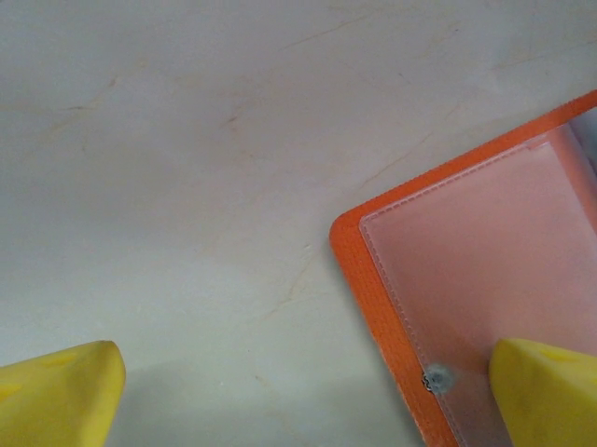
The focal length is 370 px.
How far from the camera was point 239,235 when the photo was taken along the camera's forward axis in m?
0.11

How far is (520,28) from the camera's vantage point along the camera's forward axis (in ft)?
0.34

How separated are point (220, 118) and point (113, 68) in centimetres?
4.1

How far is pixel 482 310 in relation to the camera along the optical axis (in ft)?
0.34

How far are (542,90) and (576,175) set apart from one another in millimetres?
26

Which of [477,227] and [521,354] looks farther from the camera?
[477,227]

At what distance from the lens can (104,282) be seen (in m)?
0.12

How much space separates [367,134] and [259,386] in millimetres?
82

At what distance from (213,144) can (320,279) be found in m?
0.05

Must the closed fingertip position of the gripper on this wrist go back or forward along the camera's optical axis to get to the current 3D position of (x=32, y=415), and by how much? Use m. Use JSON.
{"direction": "back", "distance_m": 0.027}

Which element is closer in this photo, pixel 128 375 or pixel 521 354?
pixel 521 354

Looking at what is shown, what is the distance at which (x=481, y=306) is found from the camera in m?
0.10

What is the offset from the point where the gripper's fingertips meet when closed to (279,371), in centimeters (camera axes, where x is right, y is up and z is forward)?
(-0.7, -0.9, 1.5)

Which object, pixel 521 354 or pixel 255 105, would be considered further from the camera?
pixel 255 105

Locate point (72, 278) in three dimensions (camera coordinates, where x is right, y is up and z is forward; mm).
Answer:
(-73, -18, 117)

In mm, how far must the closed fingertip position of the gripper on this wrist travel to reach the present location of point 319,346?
15

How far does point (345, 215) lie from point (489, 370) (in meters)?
0.06

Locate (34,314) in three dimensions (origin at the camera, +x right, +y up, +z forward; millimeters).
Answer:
(-86, -30, 118)

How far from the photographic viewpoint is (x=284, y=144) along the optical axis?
11.1cm

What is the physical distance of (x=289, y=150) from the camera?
111mm

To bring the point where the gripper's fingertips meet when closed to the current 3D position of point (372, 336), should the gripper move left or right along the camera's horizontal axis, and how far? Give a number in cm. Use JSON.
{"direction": "right", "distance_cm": 2.0}

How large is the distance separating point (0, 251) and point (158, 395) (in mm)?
71

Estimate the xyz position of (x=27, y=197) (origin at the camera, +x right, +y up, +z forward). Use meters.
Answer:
(-0.090, 0.008, 0.120)

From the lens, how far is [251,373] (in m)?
0.11

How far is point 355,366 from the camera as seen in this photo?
10.7 cm
